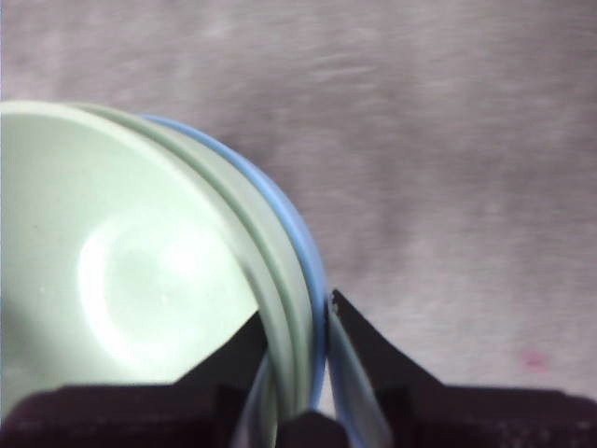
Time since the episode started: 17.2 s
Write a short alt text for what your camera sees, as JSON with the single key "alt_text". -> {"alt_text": "Nested bowls on a mottled grey surface, with dark gripper fingers at the bottom edge"}
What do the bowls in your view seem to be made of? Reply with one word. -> Plastic
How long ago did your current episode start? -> The episode started 17.2 seconds ago.
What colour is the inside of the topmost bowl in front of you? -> The inside of the topmost bowl is pale green.
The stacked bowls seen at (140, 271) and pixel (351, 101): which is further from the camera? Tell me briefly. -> Of the stacked bowls seen at (140, 271) and pixel (351, 101), the camera is farther from pixel (351, 101).
